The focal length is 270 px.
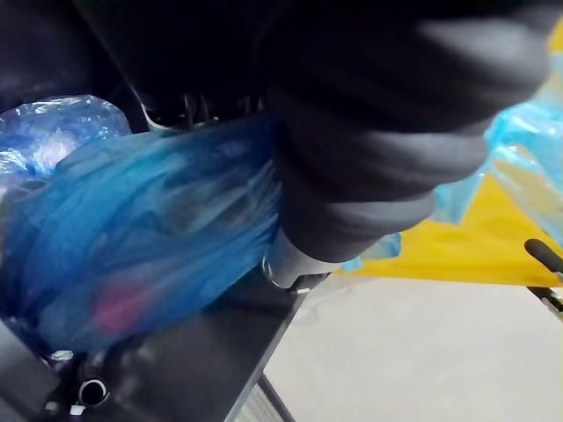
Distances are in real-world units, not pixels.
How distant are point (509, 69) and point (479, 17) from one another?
1.9 cm

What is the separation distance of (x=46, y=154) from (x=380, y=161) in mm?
344

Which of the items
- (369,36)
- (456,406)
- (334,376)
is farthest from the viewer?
(334,376)

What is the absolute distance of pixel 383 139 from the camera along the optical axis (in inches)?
3.79

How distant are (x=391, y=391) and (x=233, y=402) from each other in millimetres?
401

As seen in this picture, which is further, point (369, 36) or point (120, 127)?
point (120, 127)

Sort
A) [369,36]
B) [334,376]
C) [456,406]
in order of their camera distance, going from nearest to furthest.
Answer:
1. [369,36]
2. [456,406]
3. [334,376]

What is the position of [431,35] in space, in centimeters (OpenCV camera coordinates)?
(3.9, -5.0, 7.1)

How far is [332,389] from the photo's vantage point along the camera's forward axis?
60.5 cm

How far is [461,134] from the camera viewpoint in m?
0.10

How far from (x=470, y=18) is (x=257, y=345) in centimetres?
28.7

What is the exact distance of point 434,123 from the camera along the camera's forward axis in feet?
0.30

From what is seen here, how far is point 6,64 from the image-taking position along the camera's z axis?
201 millimetres

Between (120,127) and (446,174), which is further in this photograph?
(120,127)

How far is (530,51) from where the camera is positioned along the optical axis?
7.4cm

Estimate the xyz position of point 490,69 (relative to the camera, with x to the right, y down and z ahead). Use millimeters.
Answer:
(58, -43, 74)

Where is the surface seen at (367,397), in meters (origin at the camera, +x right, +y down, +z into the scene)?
(0.167, 0.371, 0.552)

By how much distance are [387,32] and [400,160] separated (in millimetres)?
42

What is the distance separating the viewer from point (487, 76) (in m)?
0.08

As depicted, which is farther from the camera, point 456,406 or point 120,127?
point 456,406

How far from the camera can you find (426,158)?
99 mm

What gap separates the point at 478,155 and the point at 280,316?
0.822ft

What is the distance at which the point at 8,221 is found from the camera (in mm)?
176
